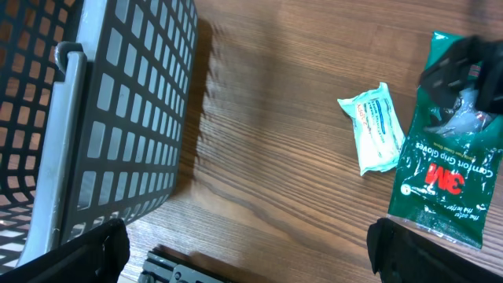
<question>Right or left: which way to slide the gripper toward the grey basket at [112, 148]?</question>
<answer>Left</answer>
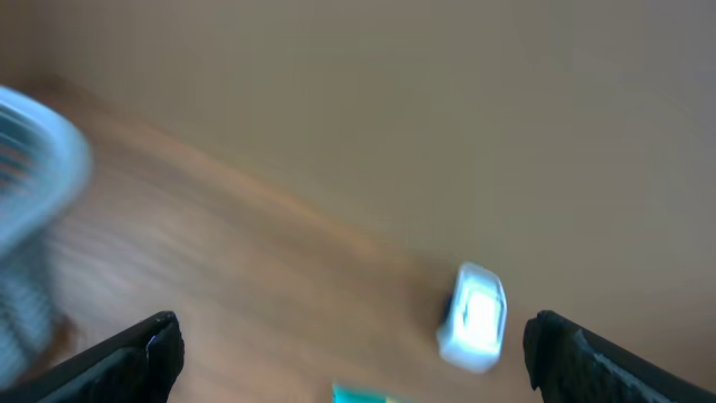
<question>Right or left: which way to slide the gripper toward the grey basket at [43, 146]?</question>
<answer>Left</answer>
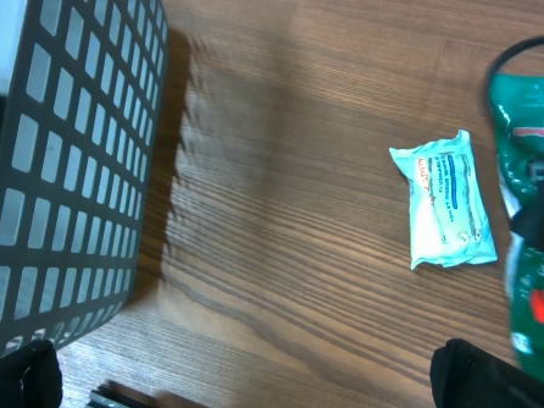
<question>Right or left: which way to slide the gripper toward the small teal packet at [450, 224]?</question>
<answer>Right</answer>
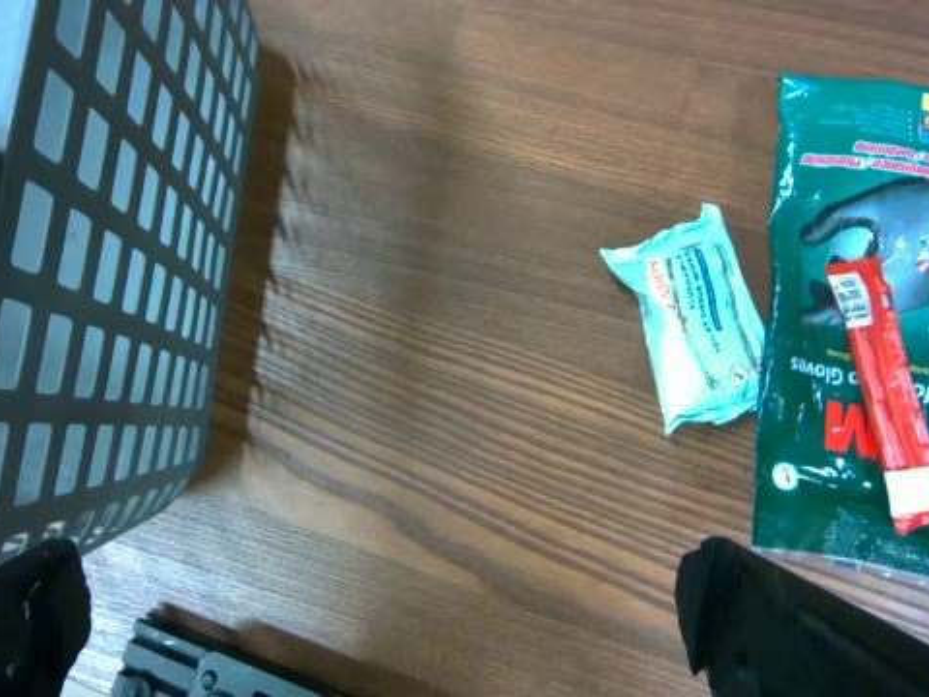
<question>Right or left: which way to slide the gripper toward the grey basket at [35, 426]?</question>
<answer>Left</answer>
